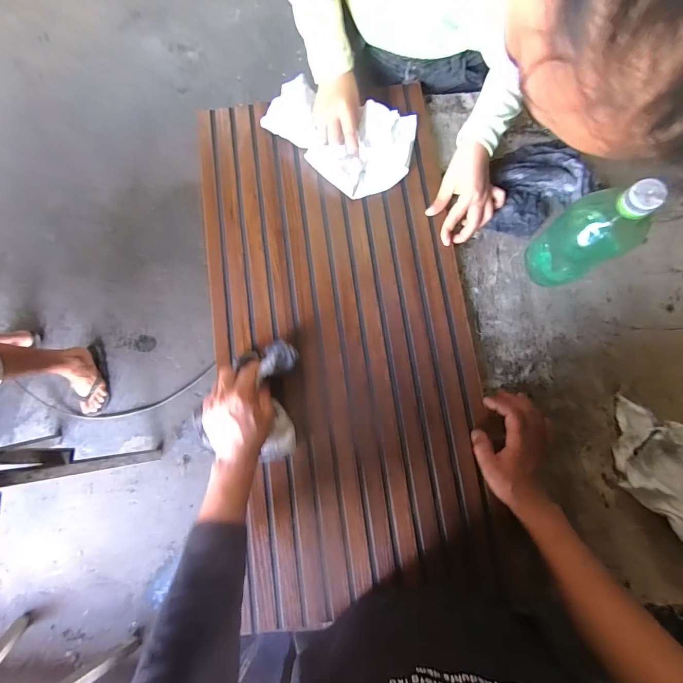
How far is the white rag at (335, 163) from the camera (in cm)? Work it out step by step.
Edge pixels: (261, 117), (410, 169)
Actual size ~ 24.4 cm
Size in pixels = sqrt((410 - 261)**2 + (169 - 117)**2) = 158 px
Focal length ~ 330 px
Depth = focal length * actual size / size in pixels = 330 * 24.4 / 158 = 51.0 cm
